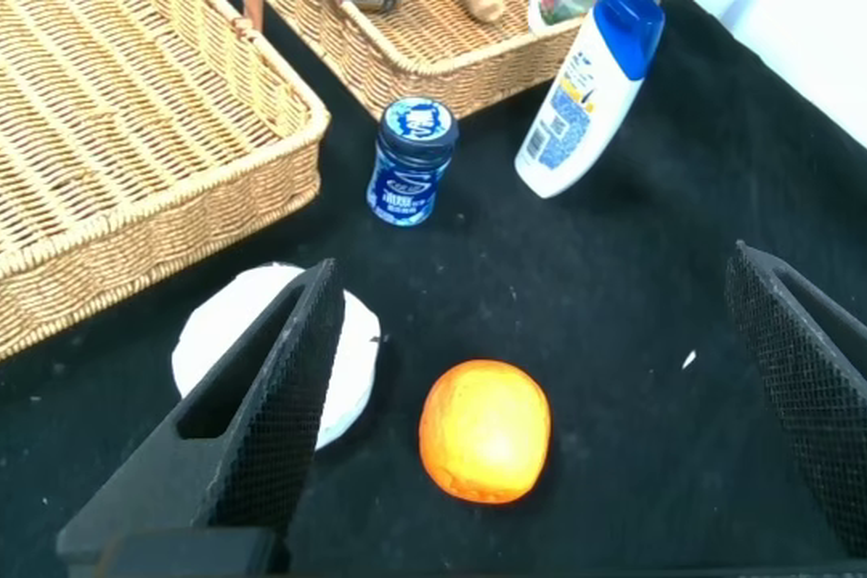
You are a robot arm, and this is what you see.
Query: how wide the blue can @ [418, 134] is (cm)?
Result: 4.5
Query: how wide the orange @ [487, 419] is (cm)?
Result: 6.7
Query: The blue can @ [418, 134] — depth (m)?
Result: 0.319
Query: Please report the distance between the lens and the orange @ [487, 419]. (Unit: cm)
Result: 25.9
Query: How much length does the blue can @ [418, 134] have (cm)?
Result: 8.8
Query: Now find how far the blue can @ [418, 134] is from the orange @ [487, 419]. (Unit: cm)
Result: 17.7
